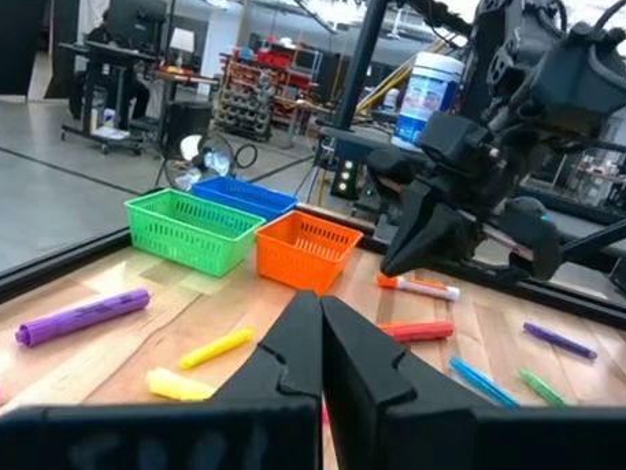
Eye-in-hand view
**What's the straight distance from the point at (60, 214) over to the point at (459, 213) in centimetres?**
Around 205.6 cm.

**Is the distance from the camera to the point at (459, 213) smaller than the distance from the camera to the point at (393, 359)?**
No.

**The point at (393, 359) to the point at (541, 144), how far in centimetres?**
Around 31.6 cm.

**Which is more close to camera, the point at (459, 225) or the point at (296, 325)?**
The point at (296, 325).

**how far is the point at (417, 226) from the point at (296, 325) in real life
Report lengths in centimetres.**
Around 28.9 cm.

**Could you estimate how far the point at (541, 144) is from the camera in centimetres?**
Around 33.5 cm.

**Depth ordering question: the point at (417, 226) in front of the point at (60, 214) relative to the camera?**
Yes.

